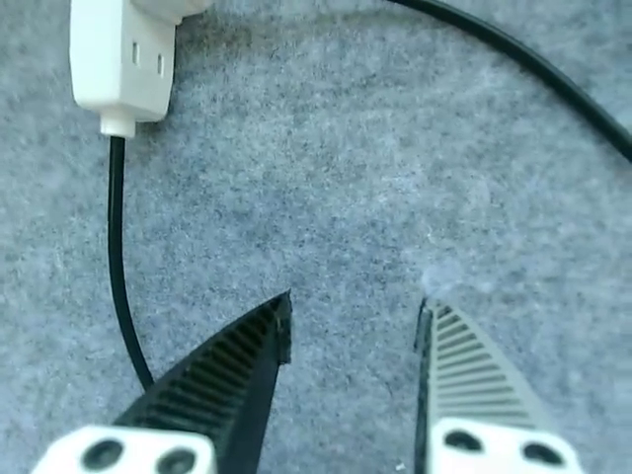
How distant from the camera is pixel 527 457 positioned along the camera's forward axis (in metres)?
0.072

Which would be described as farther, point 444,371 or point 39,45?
point 39,45

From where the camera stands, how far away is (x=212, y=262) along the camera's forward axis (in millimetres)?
164

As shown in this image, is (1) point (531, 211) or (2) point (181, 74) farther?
(2) point (181, 74)

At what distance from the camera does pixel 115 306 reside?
0.180 m

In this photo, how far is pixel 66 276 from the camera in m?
0.187

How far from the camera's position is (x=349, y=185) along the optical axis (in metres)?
0.147

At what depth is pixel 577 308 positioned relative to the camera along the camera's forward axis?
4.98 inches

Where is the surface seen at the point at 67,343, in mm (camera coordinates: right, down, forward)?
(-104, 44, 188)

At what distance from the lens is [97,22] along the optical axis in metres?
0.137

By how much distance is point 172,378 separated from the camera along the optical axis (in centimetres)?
9.5

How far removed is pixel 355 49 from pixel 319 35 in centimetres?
1.4

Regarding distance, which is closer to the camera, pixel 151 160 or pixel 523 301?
pixel 523 301

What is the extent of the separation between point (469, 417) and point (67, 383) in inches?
6.83

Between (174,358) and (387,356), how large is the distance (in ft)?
0.270

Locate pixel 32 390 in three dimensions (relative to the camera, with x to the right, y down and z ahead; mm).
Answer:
(-125, 67, 197)

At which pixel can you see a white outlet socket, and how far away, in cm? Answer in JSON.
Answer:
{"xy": [120, 58], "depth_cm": 13.8}

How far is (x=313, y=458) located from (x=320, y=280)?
0.198 feet
